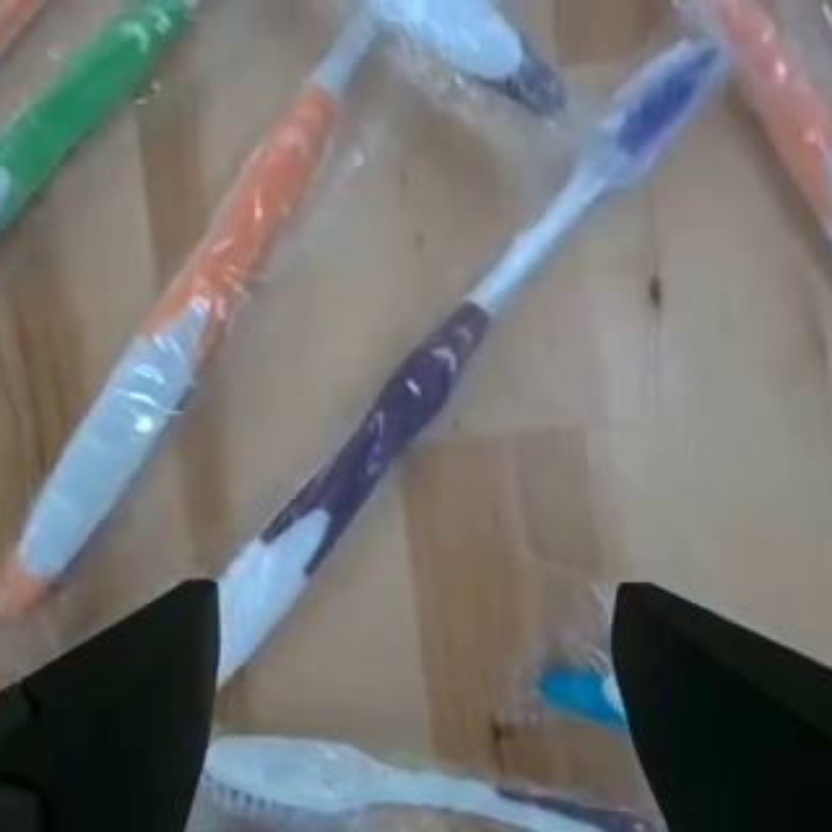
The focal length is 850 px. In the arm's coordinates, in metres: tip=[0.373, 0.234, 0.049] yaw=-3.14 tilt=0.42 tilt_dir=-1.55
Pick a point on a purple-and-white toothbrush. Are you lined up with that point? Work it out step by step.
Purple-and-white toothbrush: pixel (388, 443)
Where the gripper would land: (395, 581)
Error right in the image: about -0.002 m
Error up in the image: about 0.027 m
Image right, in the arm's axes = (cos(yaw), sin(yaw)) = (cos(-3.14), sin(-3.14)) = (-1.000, -0.002)
Image up, in the arm's axes = (-sin(yaw), cos(yaw)) = (0.002, -1.000)
Move = error right * image right + error up * image up = -0.002 * (-1.000, -0.002) + 0.027 * (0.002, -1.000) = (0.002, -0.027) m
New position = tip + move = (0.373, 0.234) + (0.002, -0.027) = (0.375, 0.207) m
Length of the move = sqrt(0.002^2 + (-0.027)^2) = 0.027 m
Lined up (within 0.02 m)? 0.027 >= 0.02, so no
